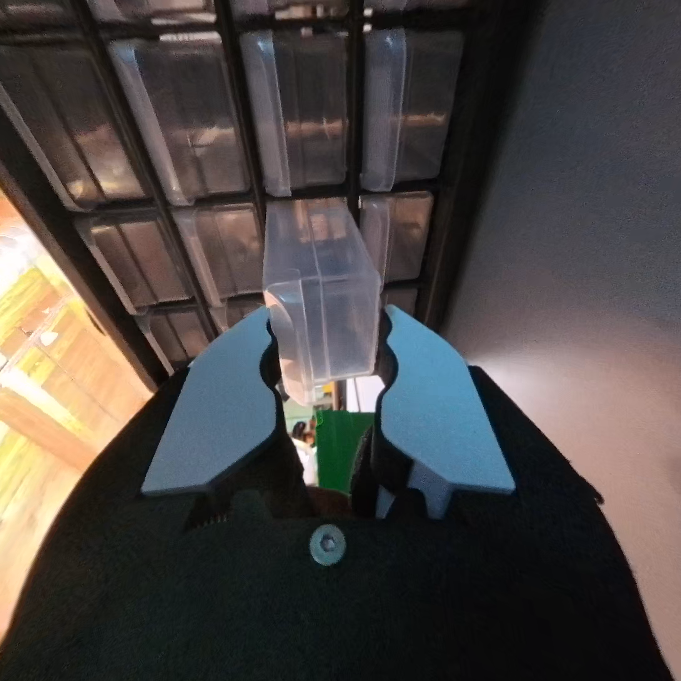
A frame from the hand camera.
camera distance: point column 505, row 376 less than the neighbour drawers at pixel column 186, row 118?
No.
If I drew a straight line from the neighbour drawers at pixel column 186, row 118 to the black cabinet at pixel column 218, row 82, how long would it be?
My estimate is 1.9 cm.
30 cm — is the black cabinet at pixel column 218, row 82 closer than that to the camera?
Yes.
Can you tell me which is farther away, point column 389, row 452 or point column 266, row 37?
Point column 266, row 37 is the farther one.
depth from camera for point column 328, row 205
I'd say 14.0 cm.
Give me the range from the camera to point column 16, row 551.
Roughly 252.2 cm.
